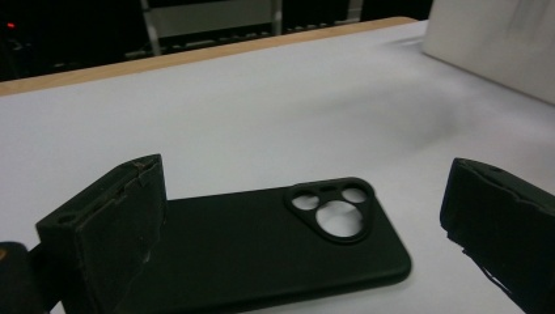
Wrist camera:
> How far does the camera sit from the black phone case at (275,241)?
16.8 cm
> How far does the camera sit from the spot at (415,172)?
23.1 cm
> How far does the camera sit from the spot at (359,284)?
15.2 cm
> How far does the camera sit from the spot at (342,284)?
15.0 cm
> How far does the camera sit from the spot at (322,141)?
25.8 cm
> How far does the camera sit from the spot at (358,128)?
27.5 cm
